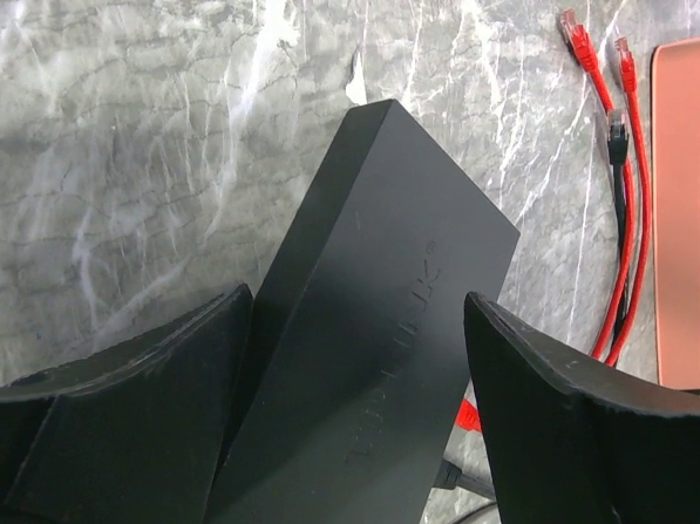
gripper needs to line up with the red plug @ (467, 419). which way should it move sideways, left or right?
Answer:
Right.
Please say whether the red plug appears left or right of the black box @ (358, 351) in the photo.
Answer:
Right.
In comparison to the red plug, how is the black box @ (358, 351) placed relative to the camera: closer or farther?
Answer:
Closer.
